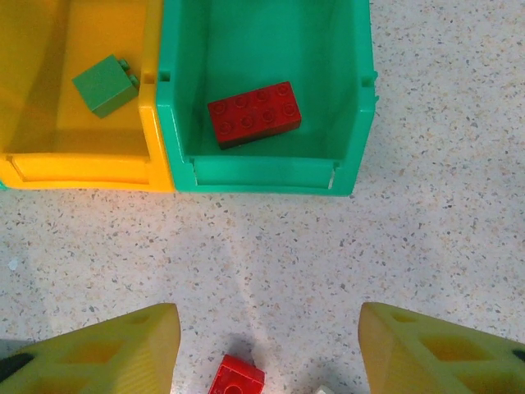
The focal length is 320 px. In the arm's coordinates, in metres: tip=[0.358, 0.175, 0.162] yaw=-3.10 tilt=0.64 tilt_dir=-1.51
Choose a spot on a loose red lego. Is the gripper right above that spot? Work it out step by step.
Loose red lego: pixel (236, 378)
Where the gripper would land: (271, 282)
Error right in the image ~ -0.024 m
Error up in the image ~ -0.060 m
Image right, in the arm's axes = (cos(yaw), sin(yaw)) = (cos(-3.10), sin(-3.10)) = (-0.999, -0.042)
Image up, in the arm's axes = (-sin(yaw), cos(yaw)) = (0.042, -0.999)
Move = error right * image right + error up * image up = -0.024 * (-0.999, -0.042) + (-0.060) * (0.042, -0.999) = (0.021, 0.061) m
Goal = tip + move = (0.358, 0.175) + (0.021, 0.061) = (0.379, 0.236) m
Distance to move = sqrt(0.021**2 + 0.061**2) = 0.065 m
Lined up (within 0.02 m)? 0.065 >= 0.02, so no
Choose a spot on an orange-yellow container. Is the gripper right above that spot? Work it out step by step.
Orange-yellow container: pixel (83, 168)
Where the gripper would land: (271, 282)
Error right in the image ~ -0.126 m
Error up in the image ~ 0.078 m
Image right, in the arm's axes = (cos(yaw), sin(yaw)) = (cos(-3.10), sin(-3.10)) = (-0.999, -0.042)
Image up, in the arm's axes = (-sin(yaw), cos(yaw)) = (0.042, -0.999)
Move = error right * image right + error up * image up = -0.126 * (-0.999, -0.042) + 0.078 * (0.042, -0.999) = (0.129, -0.073) m
Goal = tip + move = (0.358, 0.175) + (0.129, -0.073) = (0.487, 0.102) m
Distance to move = sqrt(0.129**2 + (-0.073)**2) = 0.148 m
Lined up (within 0.02 m)? 0.148 >= 0.02, so no
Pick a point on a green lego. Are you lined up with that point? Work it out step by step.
Green lego: pixel (105, 84)
Where the gripper would land: (271, 282)
Error right in the image ~ -0.125 m
Error up in the image ~ 0.150 m
Image right, in the arm's axes = (cos(yaw), sin(yaw)) = (cos(-3.10), sin(-3.10)) = (-0.999, -0.042)
Image up, in the arm's axes = (-sin(yaw), cos(yaw)) = (0.042, -0.999)
Move = error right * image right + error up * image up = -0.125 * (-0.999, -0.042) + 0.150 * (0.042, -0.999) = (0.131, -0.145) m
Goal = tip + move = (0.358, 0.175) + (0.131, -0.145) = (0.489, 0.030) m
Distance to move = sqrt(0.131**2 + (-0.145)**2) = 0.195 m
Lined up (within 0.02 m)? 0.195 >= 0.02, so no
